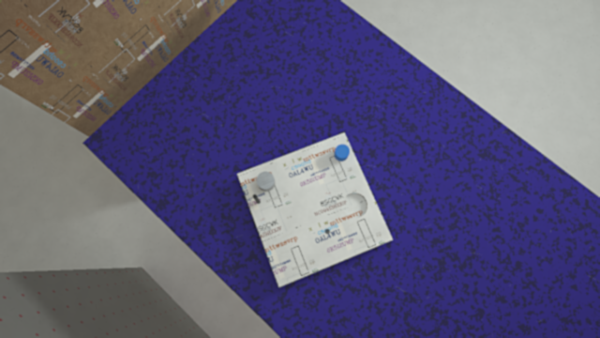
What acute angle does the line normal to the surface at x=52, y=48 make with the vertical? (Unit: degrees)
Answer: About 90 degrees
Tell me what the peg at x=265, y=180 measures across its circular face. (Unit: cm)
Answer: About 3 cm
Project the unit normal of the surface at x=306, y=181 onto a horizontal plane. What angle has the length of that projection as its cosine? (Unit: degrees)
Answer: About 90 degrees
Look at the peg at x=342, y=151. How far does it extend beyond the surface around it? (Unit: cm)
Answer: About 2 cm
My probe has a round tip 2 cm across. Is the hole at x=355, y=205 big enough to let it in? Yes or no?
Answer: Yes
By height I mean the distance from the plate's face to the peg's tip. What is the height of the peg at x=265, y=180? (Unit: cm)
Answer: About 2 cm
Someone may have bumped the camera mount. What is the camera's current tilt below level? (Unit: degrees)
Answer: About 76 degrees
